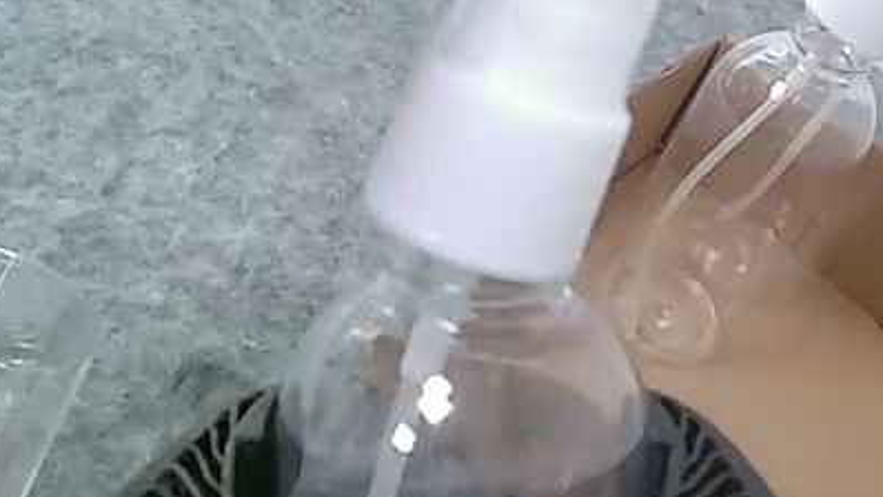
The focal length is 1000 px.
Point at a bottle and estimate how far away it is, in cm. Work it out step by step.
Position in the image: (766, 149)
Opposite edges: (720, 60), (871, 146)
Span in pixels = √((871 − 720)² + (146 − 60)²) = 174 px
Actual span ≈ 4.2 cm
Distance from the camera = focal length × actual span ÷ span in pixels = 1000 × 4.2 ÷ 174 = 24.1 cm
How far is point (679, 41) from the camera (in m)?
0.41
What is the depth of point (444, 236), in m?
0.10
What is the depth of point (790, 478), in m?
0.28
